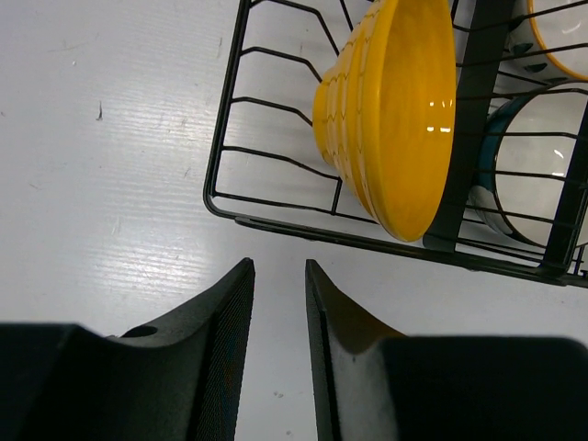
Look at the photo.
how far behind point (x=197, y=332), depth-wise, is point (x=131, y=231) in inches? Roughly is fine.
Roughly 9 inches
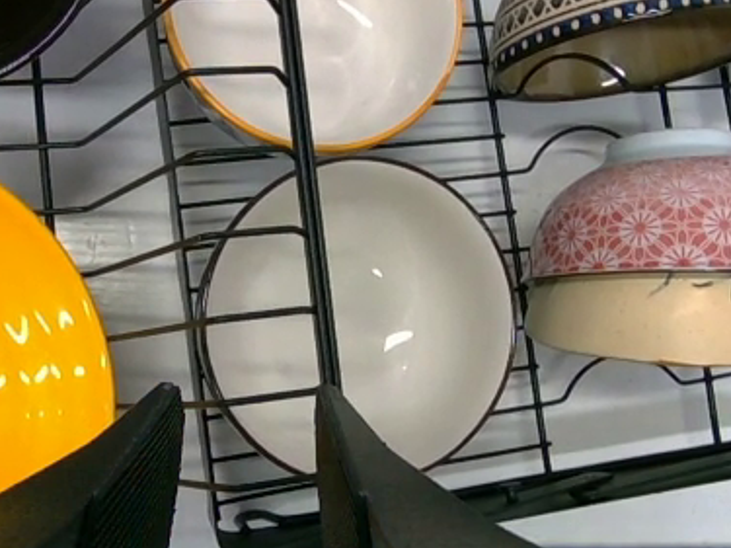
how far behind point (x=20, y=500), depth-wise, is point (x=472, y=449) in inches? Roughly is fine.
Roughly 11 inches
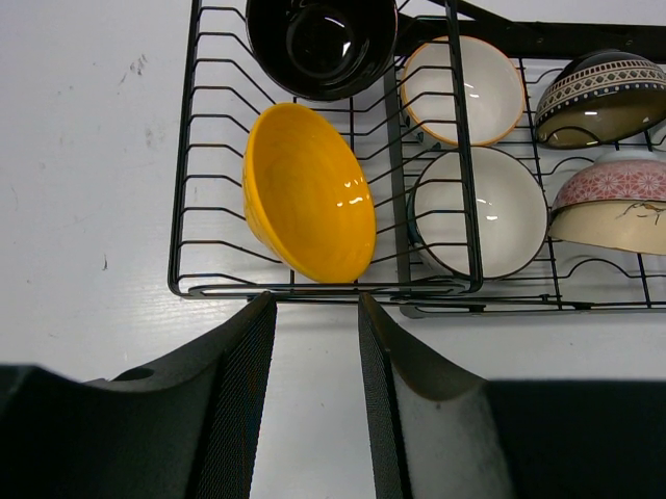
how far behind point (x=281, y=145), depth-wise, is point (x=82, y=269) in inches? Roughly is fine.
Roughly 5 inches
